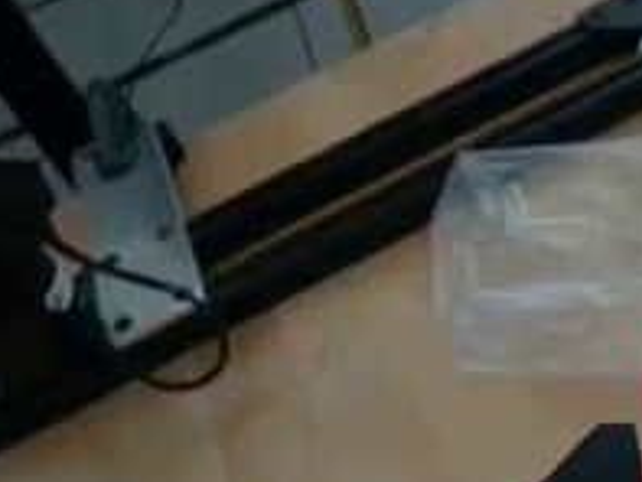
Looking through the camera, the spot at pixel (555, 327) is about 44.7 centimetres away.
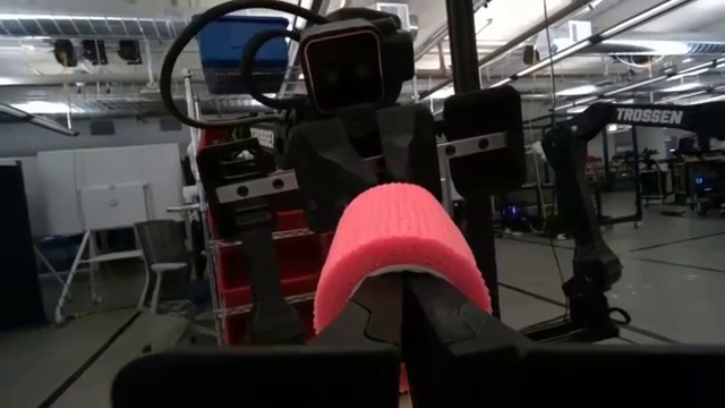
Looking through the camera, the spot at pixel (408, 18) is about 350.1 centimetres away.
